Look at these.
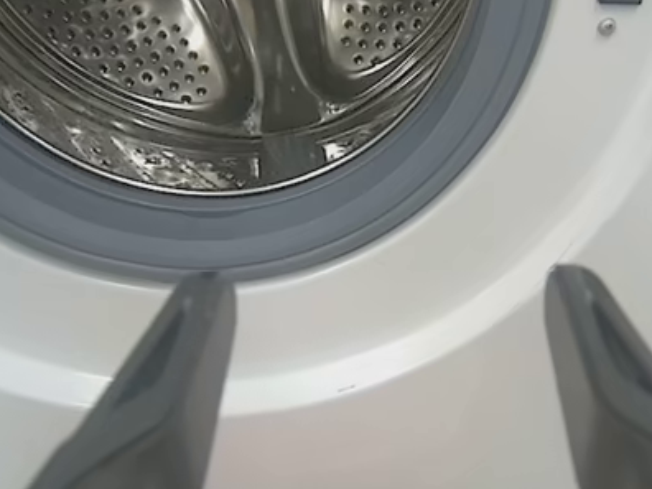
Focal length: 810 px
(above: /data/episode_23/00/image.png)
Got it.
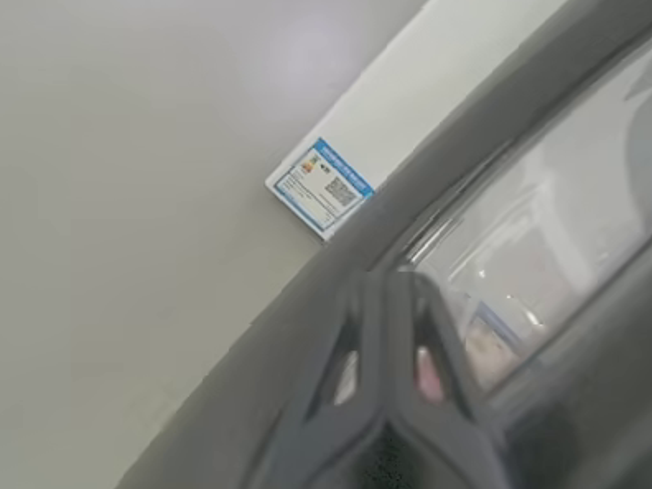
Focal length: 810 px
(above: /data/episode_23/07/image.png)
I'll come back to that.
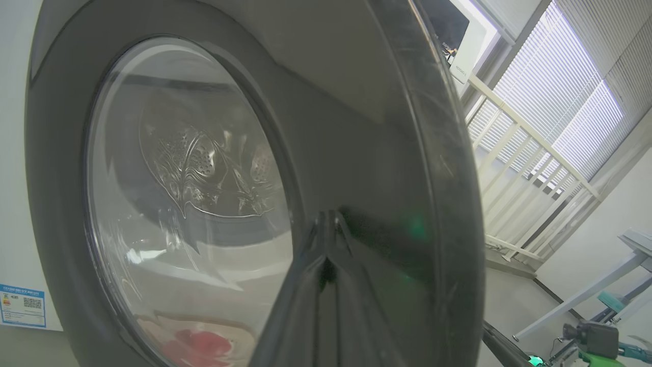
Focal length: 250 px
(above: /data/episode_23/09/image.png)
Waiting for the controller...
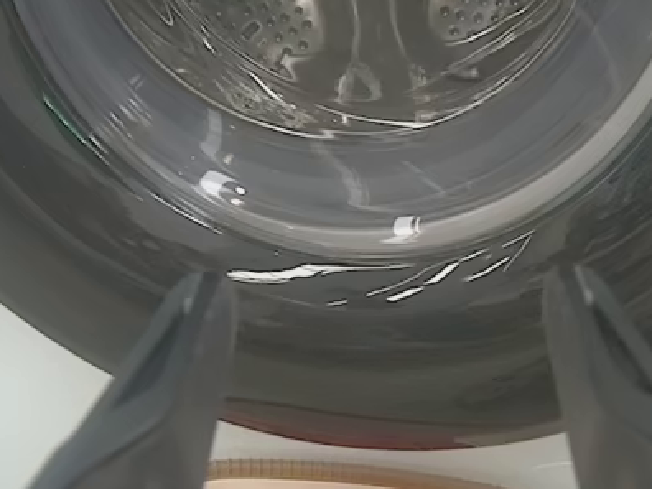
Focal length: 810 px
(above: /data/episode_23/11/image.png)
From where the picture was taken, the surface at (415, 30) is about 408 millimeters away.
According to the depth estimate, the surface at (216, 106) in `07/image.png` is 848 millimeters from the camera.
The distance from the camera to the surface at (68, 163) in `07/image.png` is 753 millimeters.
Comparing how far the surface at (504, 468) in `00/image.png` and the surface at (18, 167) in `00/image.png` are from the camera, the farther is the surface at (504, 468) in `00/image.png`.
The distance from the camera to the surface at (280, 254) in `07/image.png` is 814 millimeters.
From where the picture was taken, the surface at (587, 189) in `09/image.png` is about 2108 millimeters away.
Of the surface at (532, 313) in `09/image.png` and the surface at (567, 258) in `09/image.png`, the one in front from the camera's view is the surface at (532, 313) in `09/image.png`.
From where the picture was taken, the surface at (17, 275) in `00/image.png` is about 429 millimeters away.
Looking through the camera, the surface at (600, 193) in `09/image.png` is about 2107 millimeters away.
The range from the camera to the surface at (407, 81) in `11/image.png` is 423 millimeters.
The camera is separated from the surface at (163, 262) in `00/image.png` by 433 millimeters.
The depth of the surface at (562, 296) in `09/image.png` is 2165 millimeters.
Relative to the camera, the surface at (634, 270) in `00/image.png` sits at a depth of 428 millimeters.
